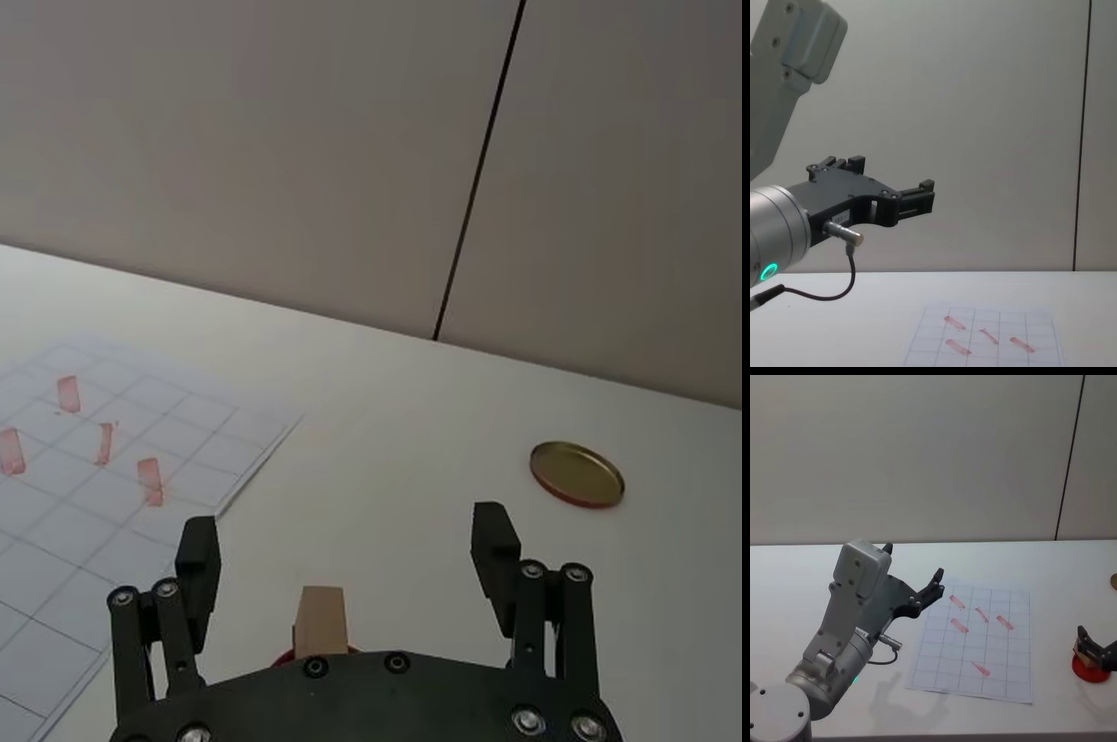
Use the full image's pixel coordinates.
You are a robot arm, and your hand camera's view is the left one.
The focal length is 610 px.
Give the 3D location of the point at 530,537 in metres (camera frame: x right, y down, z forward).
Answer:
(0.095, 0.099, 0.369)

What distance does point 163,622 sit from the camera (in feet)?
0.460

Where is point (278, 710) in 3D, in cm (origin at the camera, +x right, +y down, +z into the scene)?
(-1.6, 5.7, 10.1)

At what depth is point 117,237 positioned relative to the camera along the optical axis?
0.565m

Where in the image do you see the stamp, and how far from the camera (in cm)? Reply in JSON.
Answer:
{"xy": [322, 623], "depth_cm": 25.4}

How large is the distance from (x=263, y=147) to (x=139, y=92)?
0.114m

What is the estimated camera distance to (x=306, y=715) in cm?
10.0

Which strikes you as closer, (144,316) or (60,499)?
(60,499)

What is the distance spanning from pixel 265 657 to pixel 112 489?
13.3 cm

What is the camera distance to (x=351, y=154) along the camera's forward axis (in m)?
0.497

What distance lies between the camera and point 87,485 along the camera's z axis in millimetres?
335

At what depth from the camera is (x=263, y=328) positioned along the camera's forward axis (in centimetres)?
51.1

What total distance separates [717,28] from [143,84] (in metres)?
0.427

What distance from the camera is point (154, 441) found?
37.5 cm

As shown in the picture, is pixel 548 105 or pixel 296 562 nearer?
pixel 296 562

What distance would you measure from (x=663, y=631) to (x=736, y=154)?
0.337m

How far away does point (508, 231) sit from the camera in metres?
0.507

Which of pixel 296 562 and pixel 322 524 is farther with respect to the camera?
pixel 322 524
